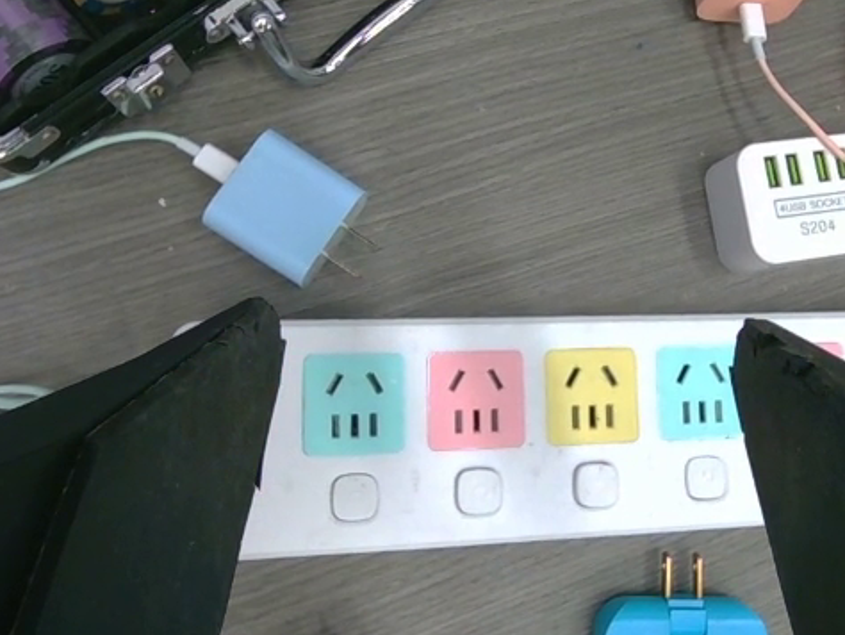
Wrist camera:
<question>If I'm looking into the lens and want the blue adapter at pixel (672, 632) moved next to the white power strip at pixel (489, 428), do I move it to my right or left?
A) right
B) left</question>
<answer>A)</answer>
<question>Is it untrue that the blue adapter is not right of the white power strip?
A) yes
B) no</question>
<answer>A)</answer>
